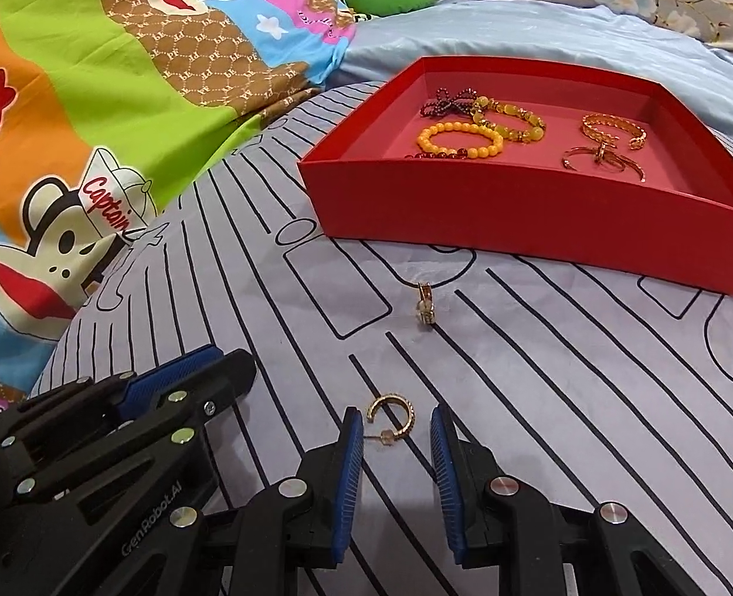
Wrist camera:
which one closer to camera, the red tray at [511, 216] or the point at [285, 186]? the red tray at [511, 216]
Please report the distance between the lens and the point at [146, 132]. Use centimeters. 33.2cm
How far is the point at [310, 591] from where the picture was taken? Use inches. 3.6in
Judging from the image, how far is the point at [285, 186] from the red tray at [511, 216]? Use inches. 6.9in
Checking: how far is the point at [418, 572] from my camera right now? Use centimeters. 8.9cm
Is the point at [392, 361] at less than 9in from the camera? yes
